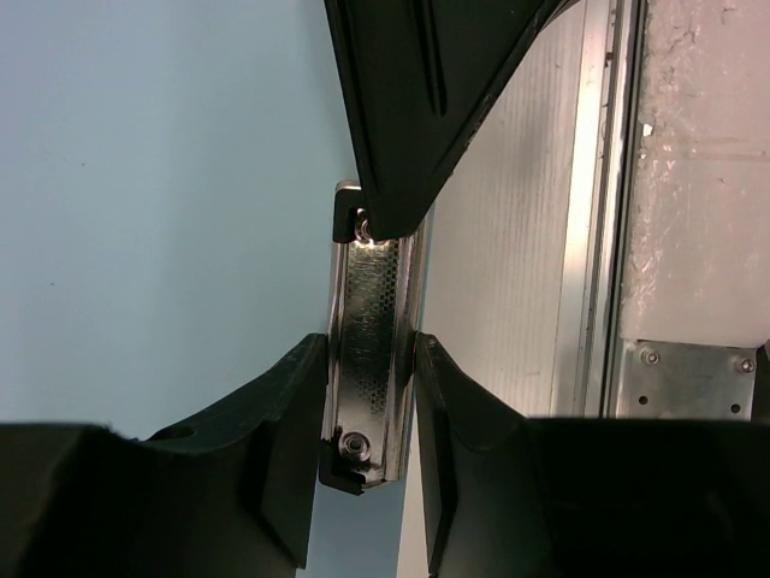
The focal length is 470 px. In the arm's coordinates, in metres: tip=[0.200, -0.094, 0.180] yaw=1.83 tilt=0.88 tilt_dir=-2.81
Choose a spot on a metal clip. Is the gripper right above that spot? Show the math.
Metal clip: at (367, 313)
Going straight down, the gripper lands at: (370, 346)
Gap right in the image ≈ 0.000 m
Gap up in the image ≈ 0.010 m
Image right, in the arm's axes = (cos(yaw), sin(yaw)) = (cos(1.83), sin(1.83)) = (-0.256, 0.967)
Image up, in the arm's axes = (-sin(yaw), cos(yaw)) = (-0.967, -0.256)
Move = gap right * image right + gap up * image up = 0.000 * (-0.256, 0.967) + 0.010 * (-0.967, -0.256) = (-0.010, -0.003) m
New position = tip + move = (0.200, -0.094) + (-0.010, -0.003) = (0.190, -0.097) m
Distance to move = sqrt((-0.010)^2 + (-0.003)^2) = 0.010 m
Lined up (within 0.02 m)? 0.010 < 0.02, so yes
